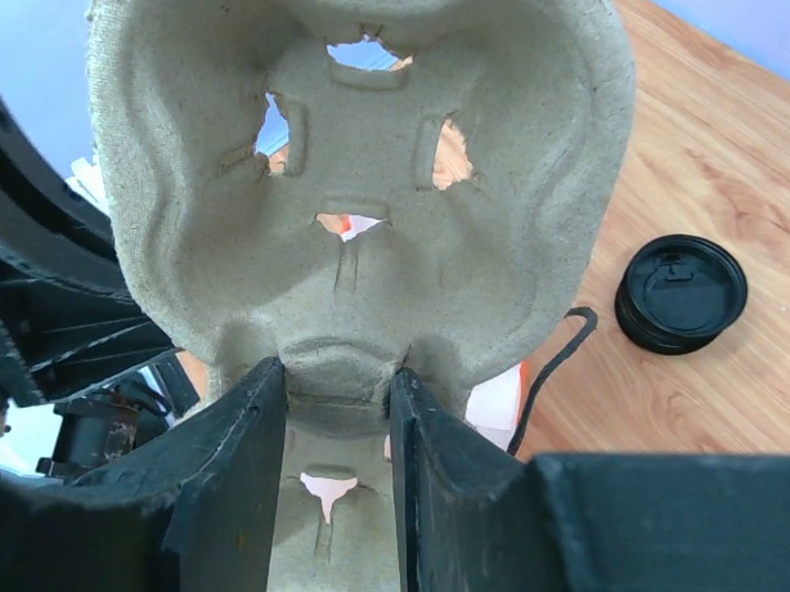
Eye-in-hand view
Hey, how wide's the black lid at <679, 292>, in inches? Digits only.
4.2

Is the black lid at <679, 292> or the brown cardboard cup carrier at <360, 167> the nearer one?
brown cardboard cup carrier

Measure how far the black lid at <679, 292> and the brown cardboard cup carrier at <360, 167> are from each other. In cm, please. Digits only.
41.6

